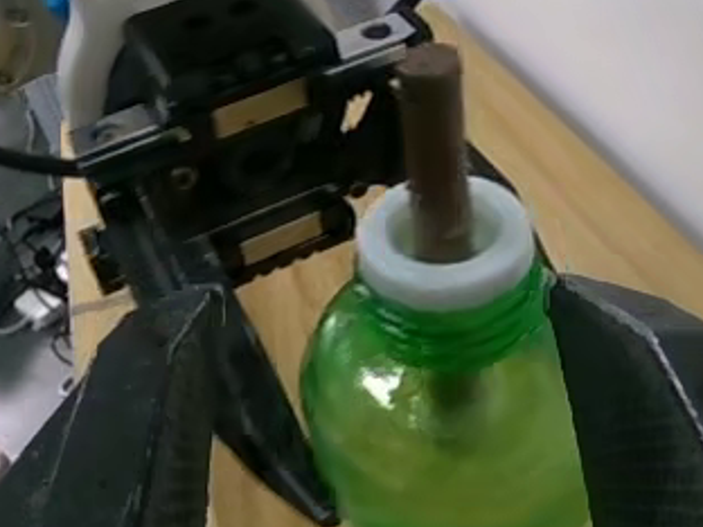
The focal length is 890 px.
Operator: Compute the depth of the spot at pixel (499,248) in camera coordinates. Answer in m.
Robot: 0.106
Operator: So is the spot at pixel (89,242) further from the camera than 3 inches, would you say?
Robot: yes
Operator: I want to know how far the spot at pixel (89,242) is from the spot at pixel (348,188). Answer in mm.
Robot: 58
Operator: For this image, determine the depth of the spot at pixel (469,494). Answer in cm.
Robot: 11.8
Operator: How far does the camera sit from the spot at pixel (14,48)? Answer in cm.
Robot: 23.5
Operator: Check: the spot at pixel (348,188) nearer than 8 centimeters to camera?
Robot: no
